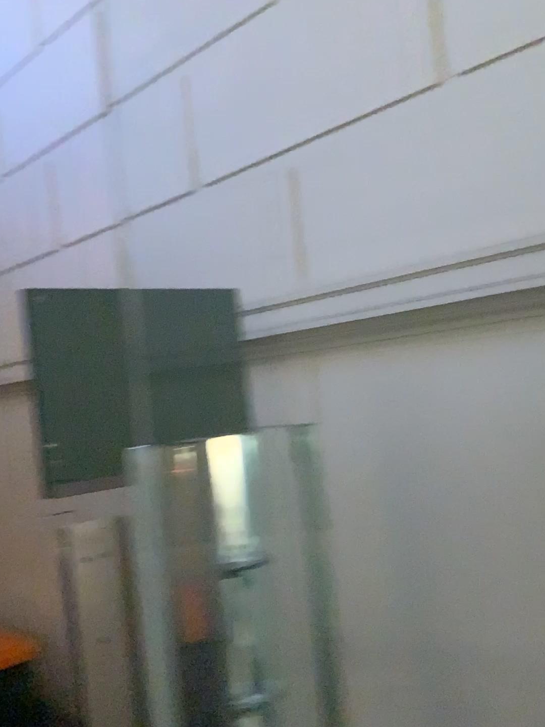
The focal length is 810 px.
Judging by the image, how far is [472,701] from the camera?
182 cm

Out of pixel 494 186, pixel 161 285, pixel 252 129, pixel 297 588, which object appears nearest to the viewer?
pixel 494 186

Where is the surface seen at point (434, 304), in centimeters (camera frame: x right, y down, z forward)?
(35, -13, 176)

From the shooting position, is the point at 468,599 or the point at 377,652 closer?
the point at 468,599

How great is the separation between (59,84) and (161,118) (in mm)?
707

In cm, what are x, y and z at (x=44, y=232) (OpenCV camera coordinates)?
(-88, -51, 314)

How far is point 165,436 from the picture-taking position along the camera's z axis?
2020 mm

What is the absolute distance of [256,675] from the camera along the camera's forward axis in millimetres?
2184

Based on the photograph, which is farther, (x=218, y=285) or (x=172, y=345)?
(x=218, y=285)

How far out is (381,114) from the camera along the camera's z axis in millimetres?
1943

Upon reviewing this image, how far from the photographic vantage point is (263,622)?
217 cm

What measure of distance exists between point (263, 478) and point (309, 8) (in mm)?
1240

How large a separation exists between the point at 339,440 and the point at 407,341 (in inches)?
12.0

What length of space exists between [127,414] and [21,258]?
72.3 inches

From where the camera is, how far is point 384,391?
6.43 ft

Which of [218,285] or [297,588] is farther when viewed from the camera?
[218,285]

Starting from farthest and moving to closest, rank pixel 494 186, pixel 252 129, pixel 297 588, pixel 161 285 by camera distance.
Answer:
pixel 161 285 → pixel 252 129 → pixel 297 588 → pixel 494 186

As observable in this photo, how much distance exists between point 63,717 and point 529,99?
282 cm

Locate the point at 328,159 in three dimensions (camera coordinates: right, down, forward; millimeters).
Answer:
(147, -533, 2129)

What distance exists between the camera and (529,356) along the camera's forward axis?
1685 millimetres

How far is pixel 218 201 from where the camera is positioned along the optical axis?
2371 mm

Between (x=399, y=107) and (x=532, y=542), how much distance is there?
1.04m

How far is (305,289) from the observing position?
206 centimetres
